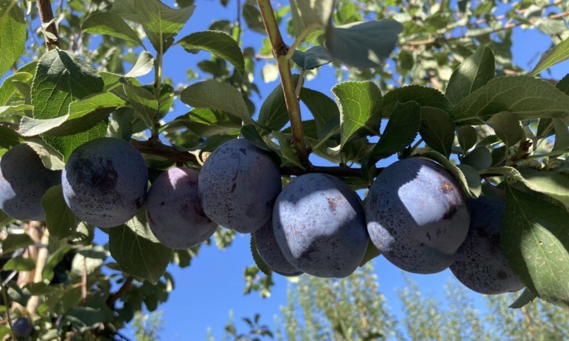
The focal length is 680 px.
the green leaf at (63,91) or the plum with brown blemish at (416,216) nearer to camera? plum with brown blemish
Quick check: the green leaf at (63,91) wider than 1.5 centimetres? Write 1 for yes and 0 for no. 1
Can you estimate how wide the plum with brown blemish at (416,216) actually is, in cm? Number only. 4.2
